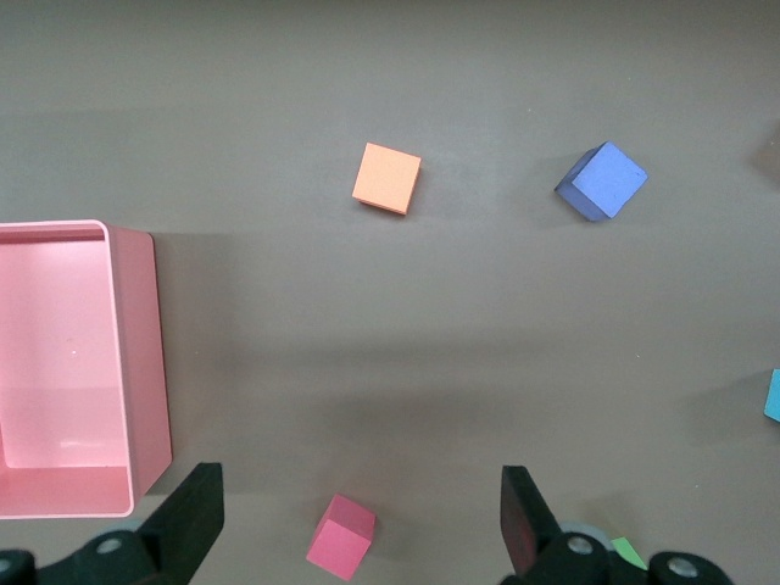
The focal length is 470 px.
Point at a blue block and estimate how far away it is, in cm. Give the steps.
Position in the image: (605, 177)
Edges: (578, 209), (626, 154)
Apparent size = √((626 − 578)² + (209 − 154)²) = 73 px
Actual size ≈ 7.5 cm
Depth = focal length × actual size ÷ apparent size = 470 × 7.5 ÷ 73 = 48.3 cm
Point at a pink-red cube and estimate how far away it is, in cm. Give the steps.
Position in the image: (343, 539)
Edges: (318, 524), (365, 549)
Apparent size = √((365 − 318)² + (549 − 524)²) = 53 px
Actual size ≈ 6.3 cm
Depth = focal length × actual size ÷ apparent size = 470 × 6.3 ÷ 53 = 55.9 cm
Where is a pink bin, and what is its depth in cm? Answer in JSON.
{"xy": [85, 432], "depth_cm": 60.4}
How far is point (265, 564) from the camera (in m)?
0.621
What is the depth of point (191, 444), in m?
0.606
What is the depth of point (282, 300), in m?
0.582
